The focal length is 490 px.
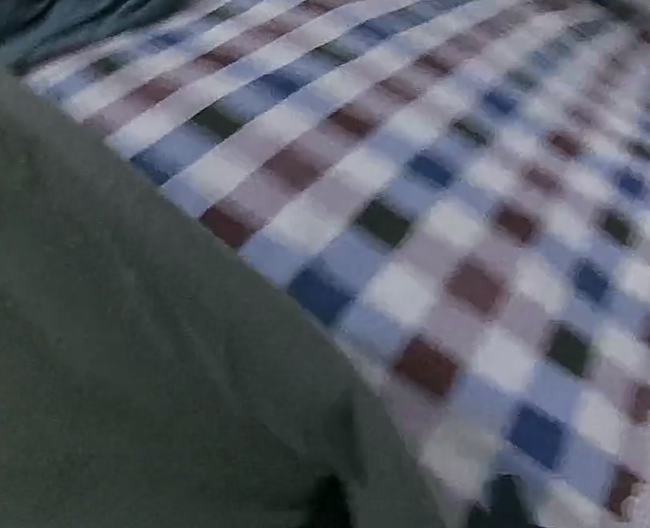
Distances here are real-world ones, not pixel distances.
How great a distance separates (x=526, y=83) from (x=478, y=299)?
200mm

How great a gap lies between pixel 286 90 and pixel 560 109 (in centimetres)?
18.4

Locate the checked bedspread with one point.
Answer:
(430, 224)

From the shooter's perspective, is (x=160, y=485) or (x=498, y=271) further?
(x=498, y=271)

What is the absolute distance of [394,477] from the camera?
0.123 m

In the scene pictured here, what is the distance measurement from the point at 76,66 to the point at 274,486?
269 millimetres

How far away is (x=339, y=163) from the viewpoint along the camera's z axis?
23.2 cm

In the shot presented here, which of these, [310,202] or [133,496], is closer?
[133,496]

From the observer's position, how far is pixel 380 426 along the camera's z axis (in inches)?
5.17

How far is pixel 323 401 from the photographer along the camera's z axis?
134mm

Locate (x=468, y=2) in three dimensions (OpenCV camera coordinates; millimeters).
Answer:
(112, -240, 383)

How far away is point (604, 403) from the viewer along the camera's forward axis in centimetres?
17.5

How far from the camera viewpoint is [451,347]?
0.597 ft

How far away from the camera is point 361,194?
0.222m

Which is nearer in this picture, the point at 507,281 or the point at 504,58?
the point at 507,281

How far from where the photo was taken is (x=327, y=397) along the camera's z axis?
13.5cm

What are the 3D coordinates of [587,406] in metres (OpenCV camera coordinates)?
(0.106, 0.056, 0.174)

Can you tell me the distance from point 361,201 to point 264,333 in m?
0.092
